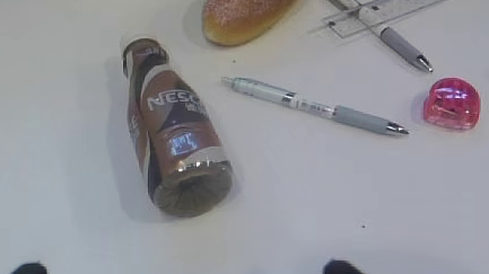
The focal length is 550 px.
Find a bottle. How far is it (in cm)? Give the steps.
Position in the image: (186, 170)
Edge pixels: (131, 138), (207, 112)
Size in pixels = sqrt((207 - 131)^2 + (138 - 112)^2) = 80 px
Physical size ≈ 5.5 cm
Depth = focal length * physical size / size in pixels = 550 * 5.5 / 80 = 37.8 cm
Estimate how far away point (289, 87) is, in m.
0.458
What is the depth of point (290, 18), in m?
0.510
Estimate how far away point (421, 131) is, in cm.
42.3
